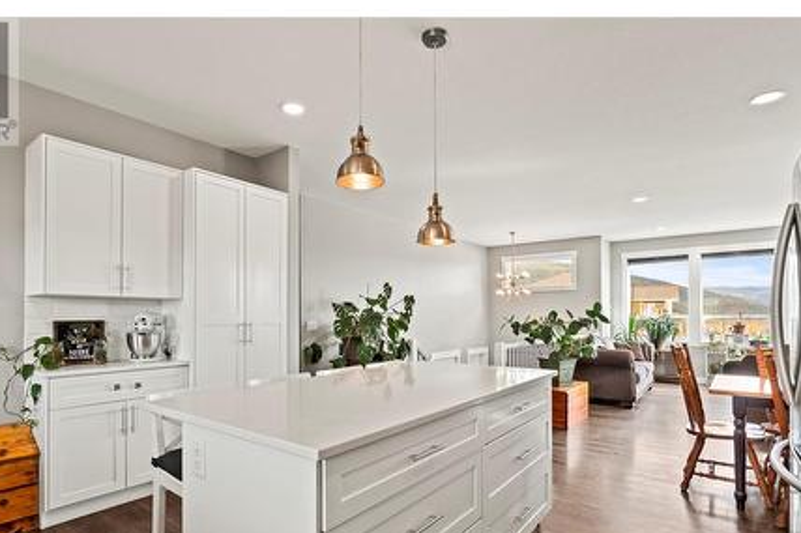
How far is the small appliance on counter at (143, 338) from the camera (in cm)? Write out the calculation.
Edge pixels: (145, 312), (145, 360)
Actual span ≈ 33.4 cm
Span in pixels = 360 - 312 = 48 px
Focal length ≈ 450 px
Distance = focal length × actual span / span in pixels = 450 × 33.4 / 48 = 313.1 cm
